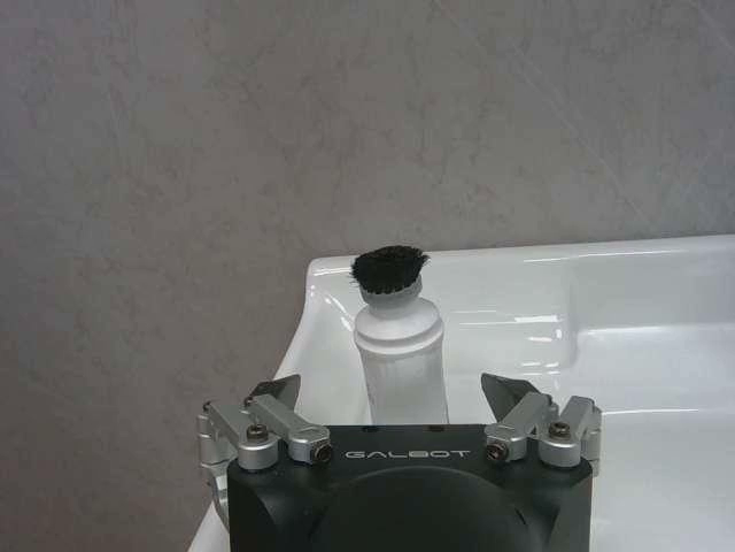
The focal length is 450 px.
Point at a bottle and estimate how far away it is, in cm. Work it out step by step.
Position in the image: (399, 328)
Edges: (354, 338), (442, 333)
Size in the image = sqrt((442 - 354)^2 + (338 - 333)^2) = 88 px
True size: about 3.7 cm
Distance from the camera = focal length * true size / size in the image = 450 * 3.7 / 88 = 18.9 cm
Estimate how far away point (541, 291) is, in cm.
35.6
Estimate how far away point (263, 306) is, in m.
0.44
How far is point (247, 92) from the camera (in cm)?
35.0
